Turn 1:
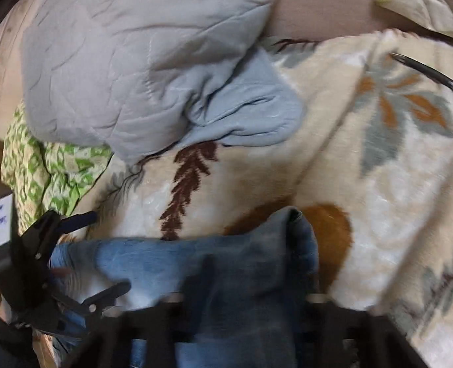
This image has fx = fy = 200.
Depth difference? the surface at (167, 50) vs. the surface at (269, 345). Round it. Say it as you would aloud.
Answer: Five centimetres.
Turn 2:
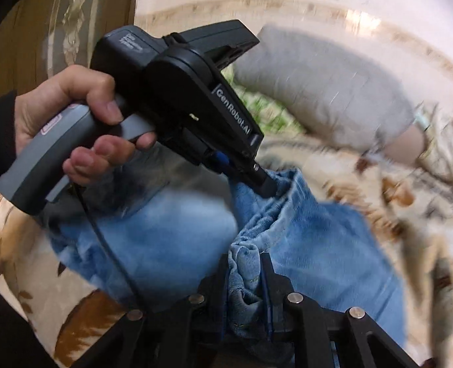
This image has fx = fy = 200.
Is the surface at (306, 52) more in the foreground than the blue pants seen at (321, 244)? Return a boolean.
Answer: False
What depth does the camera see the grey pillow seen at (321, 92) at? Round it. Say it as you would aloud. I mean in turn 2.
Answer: Forty-four centimetres.
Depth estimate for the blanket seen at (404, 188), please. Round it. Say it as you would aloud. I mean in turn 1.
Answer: Ten centimetres.
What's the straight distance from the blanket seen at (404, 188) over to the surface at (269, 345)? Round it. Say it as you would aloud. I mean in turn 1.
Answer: Fourteen centimetres.
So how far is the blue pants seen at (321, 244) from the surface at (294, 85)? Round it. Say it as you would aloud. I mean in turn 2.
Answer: Forty-seven centimetres.
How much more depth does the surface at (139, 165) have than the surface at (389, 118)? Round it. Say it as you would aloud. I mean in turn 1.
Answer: Twelve centimetres.
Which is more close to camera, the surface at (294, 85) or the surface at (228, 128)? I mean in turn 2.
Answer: The surface at (228, 128).
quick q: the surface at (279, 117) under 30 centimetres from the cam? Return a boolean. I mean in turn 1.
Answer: True
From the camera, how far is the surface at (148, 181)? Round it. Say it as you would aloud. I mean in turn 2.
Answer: Twenty-one centimetres.
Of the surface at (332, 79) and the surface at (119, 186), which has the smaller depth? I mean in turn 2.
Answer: The surface at (119, 186).
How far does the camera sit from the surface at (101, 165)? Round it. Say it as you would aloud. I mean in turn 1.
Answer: Thirty centimetres.
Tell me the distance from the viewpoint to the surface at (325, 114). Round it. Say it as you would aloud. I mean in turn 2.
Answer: Forty-four centimetres.
